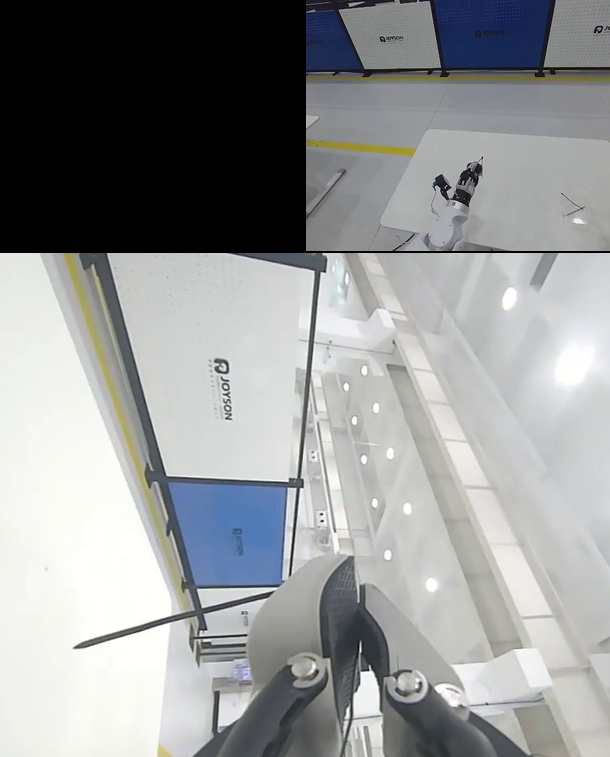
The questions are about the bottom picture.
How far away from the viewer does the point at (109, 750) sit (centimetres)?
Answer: 40.8
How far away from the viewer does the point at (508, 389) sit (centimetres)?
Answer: 451.5
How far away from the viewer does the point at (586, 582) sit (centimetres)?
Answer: 324.7
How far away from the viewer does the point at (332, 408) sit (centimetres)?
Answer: 620.7
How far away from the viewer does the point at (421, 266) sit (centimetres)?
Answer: 636.0
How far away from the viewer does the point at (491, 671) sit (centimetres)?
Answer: 308.4
